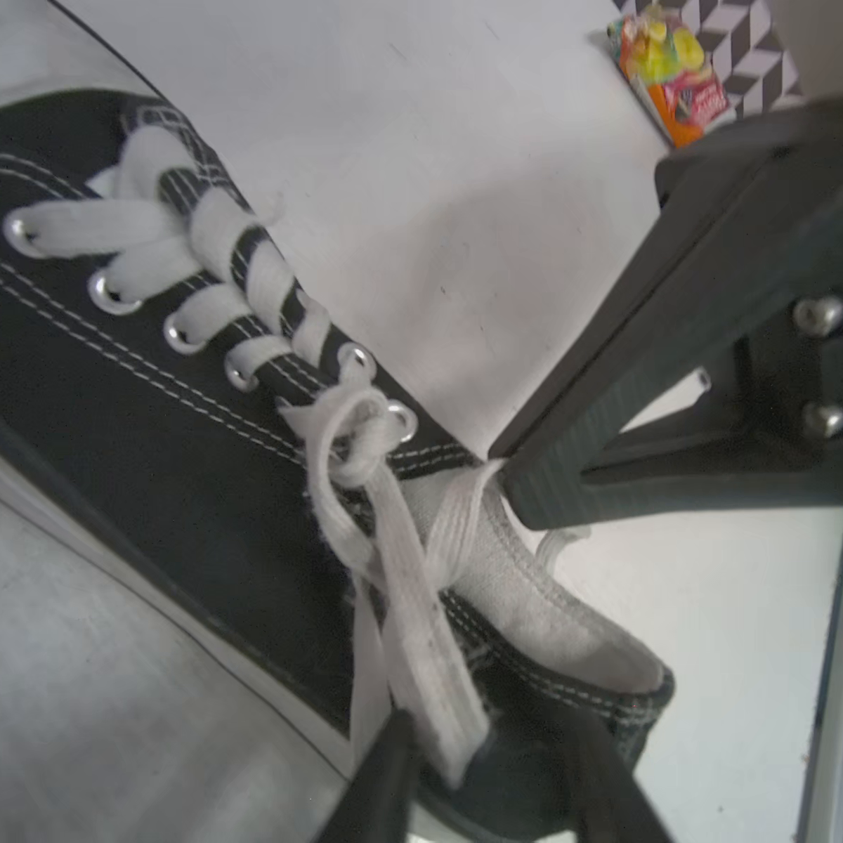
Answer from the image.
The colourful candy bag at 661,57 is the target. Does the shoe need to go farther from the camera or closer to it to reach it? Answer with one word. Format: JSON Answer: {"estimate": "farther"}
Should the colourful candy bag at 661,57 go left or right, in this view, to end up in line with the gripper? Format: JSON Answer: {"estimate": "left"}
Which way across the photo must the colourful candy bag at 661,57 be dragged so that it reaches the shoe? Answer right or left. Format: JSON Answer: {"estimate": "left"}
As seen in this image, should the gripper go up or down to move away from the colourful candy bag at 661,57? Format: JSON Answer: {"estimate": "down"}
Which direction on screen, down or up, brings the colourful candy bag at 661,57 to the shoe? Format: JSON Answer: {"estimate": "down"}
